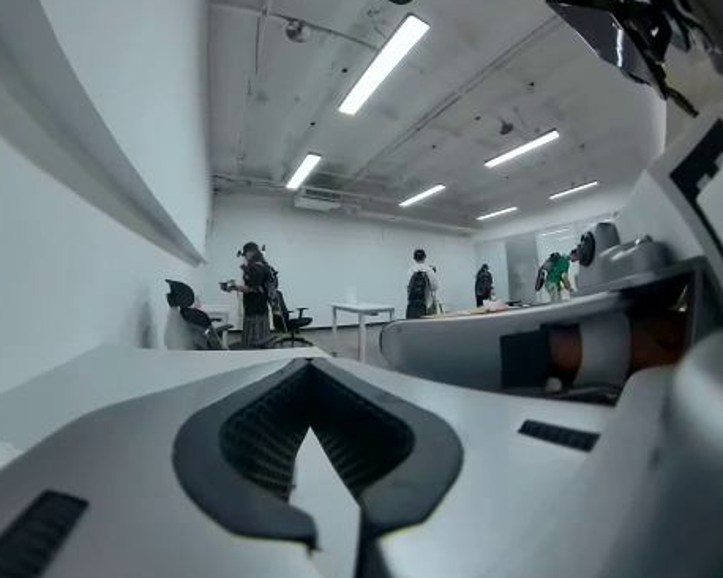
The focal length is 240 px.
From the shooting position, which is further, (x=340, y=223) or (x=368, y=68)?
(x=340, y=223)

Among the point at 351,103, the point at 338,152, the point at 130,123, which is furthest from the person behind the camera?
the point at 338,152

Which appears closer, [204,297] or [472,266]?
[204,297]

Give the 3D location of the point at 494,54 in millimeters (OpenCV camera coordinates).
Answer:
(1720, -2521, 1856)

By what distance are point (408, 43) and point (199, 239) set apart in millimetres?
3216

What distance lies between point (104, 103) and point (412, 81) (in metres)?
3.185

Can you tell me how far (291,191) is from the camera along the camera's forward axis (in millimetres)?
4860

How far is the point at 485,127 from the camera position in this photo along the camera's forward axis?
3.421 meters

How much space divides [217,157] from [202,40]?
2.296 meters

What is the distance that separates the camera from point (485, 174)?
17.253 ft

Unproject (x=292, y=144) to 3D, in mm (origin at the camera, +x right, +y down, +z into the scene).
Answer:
(-1028, -2301, 3225)

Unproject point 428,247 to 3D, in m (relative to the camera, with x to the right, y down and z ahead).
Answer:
(1.981, -1.177, 6.965)

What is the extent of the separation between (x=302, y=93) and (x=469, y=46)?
2.029 m

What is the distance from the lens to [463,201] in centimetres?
674.1

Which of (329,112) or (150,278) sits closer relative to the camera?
(150,278)

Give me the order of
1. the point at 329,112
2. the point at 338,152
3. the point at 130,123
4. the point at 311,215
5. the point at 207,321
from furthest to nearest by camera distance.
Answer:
the point at 311,215 > the point at 338,152 > the point at 329,112 > the point at 207,321 > the point at 130,123

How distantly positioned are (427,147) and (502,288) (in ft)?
15.827

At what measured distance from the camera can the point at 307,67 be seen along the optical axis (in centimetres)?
181.3

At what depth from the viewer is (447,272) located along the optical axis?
728.9cm

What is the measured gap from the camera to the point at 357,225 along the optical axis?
232.29 inches

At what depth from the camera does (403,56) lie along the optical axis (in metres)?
1.442

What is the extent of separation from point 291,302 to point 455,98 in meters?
4.759

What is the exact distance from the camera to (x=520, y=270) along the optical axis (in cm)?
651.7
